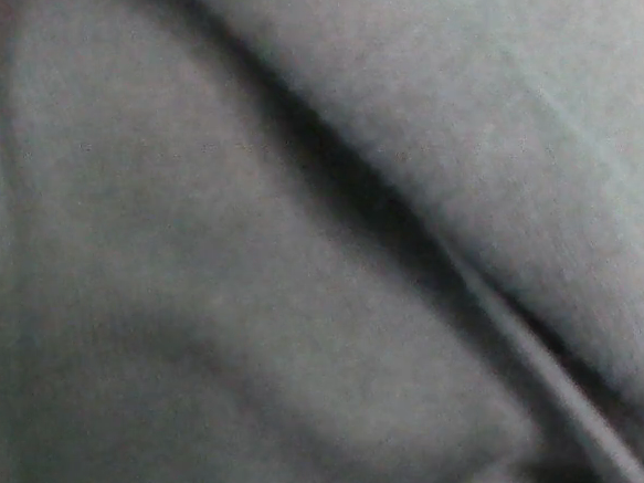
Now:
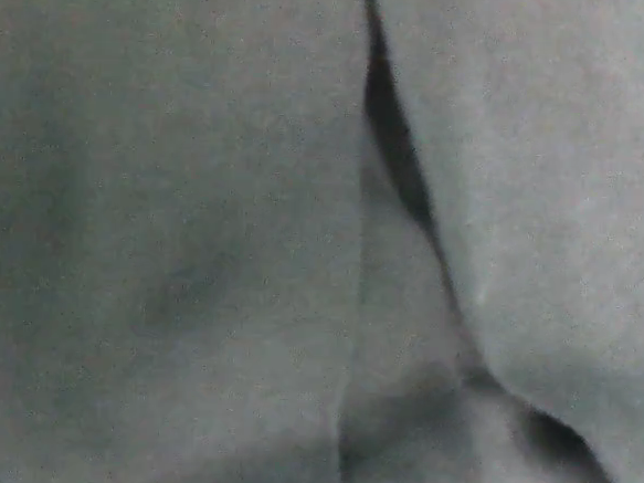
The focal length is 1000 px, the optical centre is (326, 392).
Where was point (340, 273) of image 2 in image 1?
out of view
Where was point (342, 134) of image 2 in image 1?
out of view
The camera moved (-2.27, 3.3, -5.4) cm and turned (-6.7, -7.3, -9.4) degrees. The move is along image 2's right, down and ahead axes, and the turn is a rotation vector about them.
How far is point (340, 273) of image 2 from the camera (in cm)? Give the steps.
Match in image 1: out of view, so can't triangulate
Depth ≈ 15.7 cm
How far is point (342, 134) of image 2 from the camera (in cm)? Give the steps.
Match in image 1: out of view, so can't triangulate
Depth ≈ 15.3 cm
